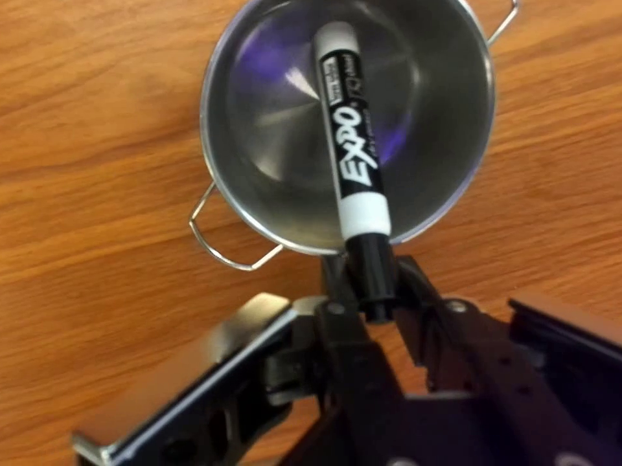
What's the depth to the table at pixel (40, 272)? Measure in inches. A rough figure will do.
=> 9
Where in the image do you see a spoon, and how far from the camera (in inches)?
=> no spoon in view
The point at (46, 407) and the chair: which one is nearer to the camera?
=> not in view
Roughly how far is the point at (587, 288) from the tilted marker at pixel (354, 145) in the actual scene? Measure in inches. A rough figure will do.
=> 7
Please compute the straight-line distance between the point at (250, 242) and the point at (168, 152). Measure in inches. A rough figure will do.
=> 2
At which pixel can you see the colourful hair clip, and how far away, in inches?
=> not in the image
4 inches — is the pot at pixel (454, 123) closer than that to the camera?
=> no
